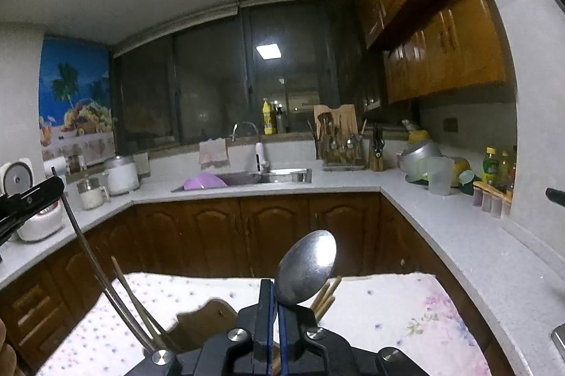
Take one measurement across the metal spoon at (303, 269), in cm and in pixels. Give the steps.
Actual size: about 3.7 cm
Edge pixels: (278, 301), (332, 235)
Size in the image = sqrt((332 - 278)^2 + (301 - 235)^2) = 85 px
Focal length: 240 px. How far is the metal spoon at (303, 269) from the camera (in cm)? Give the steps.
Depth = focal length * actual size / size in the image = 240 * 3.7 / 85 = 10.4 cm
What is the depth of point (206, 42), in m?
1.57
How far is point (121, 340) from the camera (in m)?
0.37
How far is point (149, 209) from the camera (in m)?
1.34
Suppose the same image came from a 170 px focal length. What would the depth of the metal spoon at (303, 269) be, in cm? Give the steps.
Depth = focal length * actual size / size in the image = 170 * 3.7 / 85 = 7.4 cm
